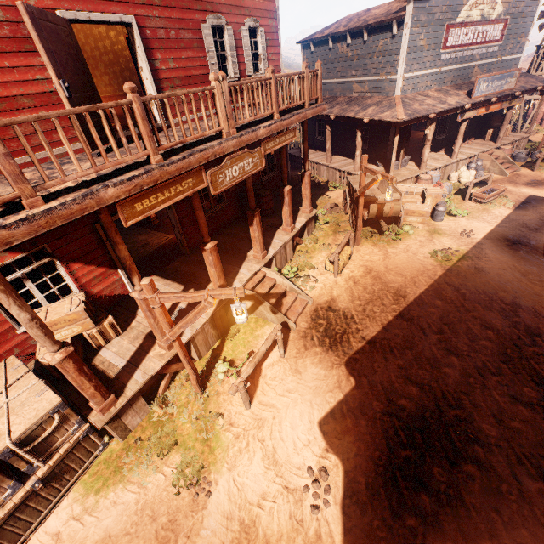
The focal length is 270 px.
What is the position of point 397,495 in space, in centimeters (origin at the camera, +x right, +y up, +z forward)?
(210, -375, 456)

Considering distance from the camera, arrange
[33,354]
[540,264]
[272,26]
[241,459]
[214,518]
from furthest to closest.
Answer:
[272,26]
[540,264]
[33,354]
[241,459]
[214,518]

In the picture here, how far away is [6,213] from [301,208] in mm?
9867

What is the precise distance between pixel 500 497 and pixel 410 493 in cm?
137

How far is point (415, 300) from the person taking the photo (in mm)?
8102

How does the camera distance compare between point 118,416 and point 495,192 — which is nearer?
point 118,416

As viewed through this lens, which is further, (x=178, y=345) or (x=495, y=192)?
(x=495, y=192)

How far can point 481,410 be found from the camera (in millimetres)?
5473

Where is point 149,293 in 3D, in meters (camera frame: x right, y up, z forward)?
(-2.04, -0.36, 4.52)

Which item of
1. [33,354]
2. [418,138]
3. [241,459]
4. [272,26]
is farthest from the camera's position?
[418,138]

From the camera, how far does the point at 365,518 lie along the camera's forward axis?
4.37 meters

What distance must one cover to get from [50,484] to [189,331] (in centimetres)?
351

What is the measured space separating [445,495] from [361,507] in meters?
1.41

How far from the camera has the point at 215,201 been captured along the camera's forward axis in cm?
1359

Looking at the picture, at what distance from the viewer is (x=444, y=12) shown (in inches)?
478

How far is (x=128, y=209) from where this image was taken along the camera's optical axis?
4.27m

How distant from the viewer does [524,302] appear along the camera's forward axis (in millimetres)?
7598

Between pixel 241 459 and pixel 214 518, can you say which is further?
pixel 241 459

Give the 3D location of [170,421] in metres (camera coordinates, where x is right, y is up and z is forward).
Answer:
(-2.23, -3.27, 5.96)

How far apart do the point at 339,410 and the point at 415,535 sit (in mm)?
2085

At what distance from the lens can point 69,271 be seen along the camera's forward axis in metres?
6.66

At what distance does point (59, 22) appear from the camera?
512 cm

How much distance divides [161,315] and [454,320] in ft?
24.1
